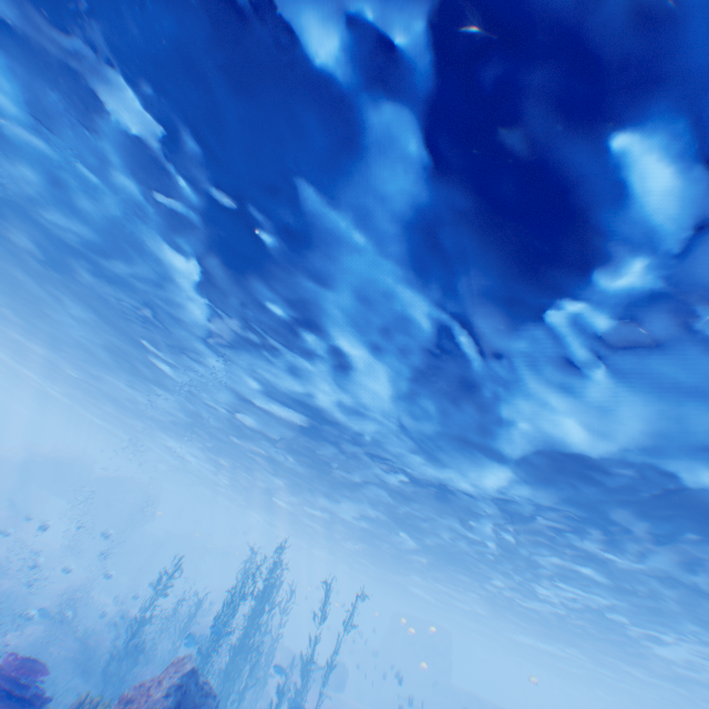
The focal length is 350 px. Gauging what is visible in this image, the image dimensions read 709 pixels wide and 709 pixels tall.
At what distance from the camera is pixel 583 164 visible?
510cm

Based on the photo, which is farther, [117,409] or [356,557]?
[356,557]

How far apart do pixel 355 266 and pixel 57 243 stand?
12.0 meters

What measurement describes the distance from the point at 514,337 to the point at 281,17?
23.2ft

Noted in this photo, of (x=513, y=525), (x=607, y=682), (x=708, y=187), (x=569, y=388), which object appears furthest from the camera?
(x=607, y=682)

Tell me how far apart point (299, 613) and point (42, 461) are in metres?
42.1

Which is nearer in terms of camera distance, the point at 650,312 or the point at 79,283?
the point at 650,312

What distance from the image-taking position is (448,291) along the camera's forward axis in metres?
7.71

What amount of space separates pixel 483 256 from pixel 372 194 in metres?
2.41

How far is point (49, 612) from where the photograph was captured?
14.6 m

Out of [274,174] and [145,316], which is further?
[145,316]

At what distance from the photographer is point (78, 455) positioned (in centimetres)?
3700

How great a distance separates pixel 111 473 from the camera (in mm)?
40188

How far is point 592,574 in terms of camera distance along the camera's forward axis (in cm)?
1658

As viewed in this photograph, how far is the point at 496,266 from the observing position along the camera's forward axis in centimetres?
682

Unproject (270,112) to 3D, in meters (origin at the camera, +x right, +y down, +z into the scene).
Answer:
(-1.49, -4.30, 6.30)

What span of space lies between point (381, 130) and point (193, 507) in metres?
89.7

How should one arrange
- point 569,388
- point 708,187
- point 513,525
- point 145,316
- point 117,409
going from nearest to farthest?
point 708,187
point 569,388
point 145,316
point 513,525
point 117,409

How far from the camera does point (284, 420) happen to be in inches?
680

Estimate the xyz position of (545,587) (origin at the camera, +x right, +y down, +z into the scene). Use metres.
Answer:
(11.30, 13.79, 20.97)

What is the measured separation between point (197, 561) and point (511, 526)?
165ft

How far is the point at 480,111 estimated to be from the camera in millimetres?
5109

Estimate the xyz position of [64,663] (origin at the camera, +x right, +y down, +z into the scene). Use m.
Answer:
(-12.78, 13.61, 15.64)
